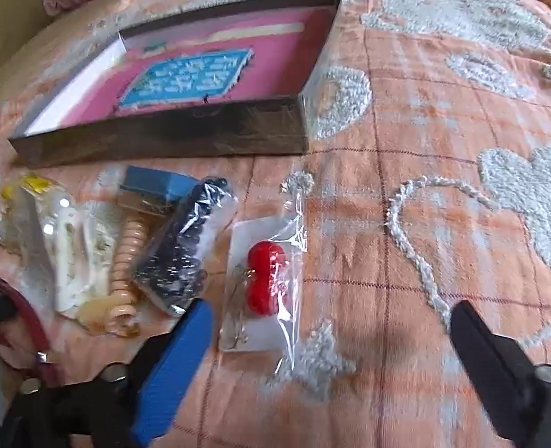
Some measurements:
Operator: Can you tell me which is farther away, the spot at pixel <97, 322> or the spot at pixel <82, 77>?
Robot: The spot at pixel <82, 77>.
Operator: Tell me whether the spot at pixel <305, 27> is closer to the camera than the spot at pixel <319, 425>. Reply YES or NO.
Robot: NO.
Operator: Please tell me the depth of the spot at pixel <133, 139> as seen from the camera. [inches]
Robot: About 8.4 in.
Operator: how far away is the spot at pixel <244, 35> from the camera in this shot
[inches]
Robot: About 12.9 in.
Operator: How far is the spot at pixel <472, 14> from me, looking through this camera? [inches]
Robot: About 11.7 in.
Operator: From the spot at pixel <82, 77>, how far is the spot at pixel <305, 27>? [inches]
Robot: About 10.7 in.
